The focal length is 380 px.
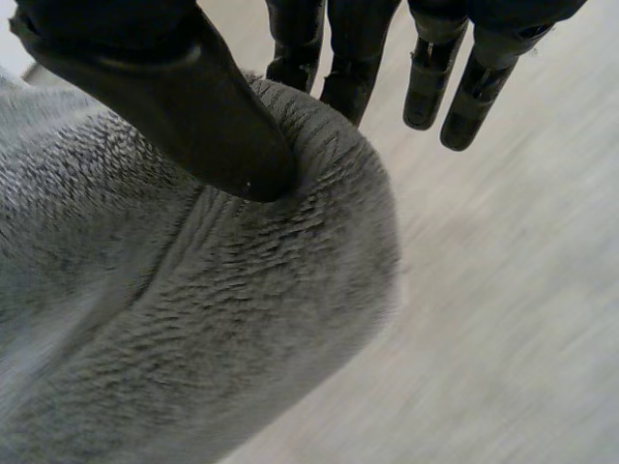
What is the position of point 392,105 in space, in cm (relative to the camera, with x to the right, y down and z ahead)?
(14.3, -20.4, 63.1)

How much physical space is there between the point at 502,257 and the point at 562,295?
93 mm

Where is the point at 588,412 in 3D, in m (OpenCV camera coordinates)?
(0.377, 0.245, 0.504)

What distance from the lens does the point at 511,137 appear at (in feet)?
1.89

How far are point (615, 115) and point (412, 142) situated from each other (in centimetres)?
28.7

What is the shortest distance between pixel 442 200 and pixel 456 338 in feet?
0.68

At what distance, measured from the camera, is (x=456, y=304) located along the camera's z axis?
0.56 meters

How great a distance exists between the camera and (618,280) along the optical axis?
521mm

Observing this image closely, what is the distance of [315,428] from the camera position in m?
0.57

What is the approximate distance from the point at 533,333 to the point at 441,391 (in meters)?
0.15

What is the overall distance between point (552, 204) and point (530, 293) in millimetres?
134

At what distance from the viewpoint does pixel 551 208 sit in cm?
55.0

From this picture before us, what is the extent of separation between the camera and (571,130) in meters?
0.56

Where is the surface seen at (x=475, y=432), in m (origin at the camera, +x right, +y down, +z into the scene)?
(0.236, 0.285, 0.527)

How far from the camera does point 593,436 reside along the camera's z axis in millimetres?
499

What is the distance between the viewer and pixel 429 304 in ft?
1.86

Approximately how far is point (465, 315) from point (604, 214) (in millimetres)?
241

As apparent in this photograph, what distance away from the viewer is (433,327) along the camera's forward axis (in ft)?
1.84
